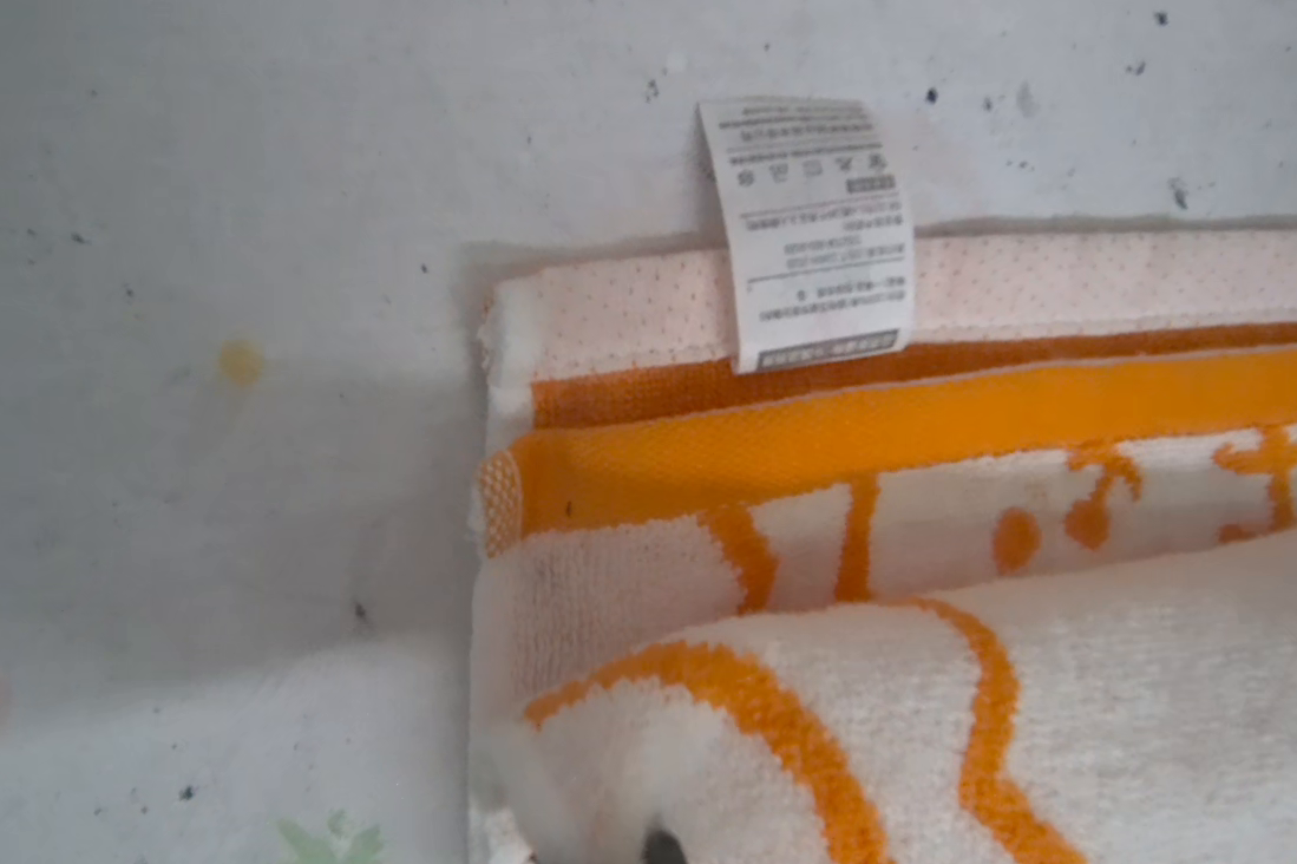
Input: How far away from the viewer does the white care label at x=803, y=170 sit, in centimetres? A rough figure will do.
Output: 13 centimetres
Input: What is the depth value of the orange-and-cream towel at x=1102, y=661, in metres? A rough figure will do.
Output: 0.11 metres
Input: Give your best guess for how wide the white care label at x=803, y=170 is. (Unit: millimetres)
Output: 29 millimetres
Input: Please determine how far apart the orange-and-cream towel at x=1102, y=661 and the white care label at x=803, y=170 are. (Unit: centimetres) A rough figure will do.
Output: 8 centimetres
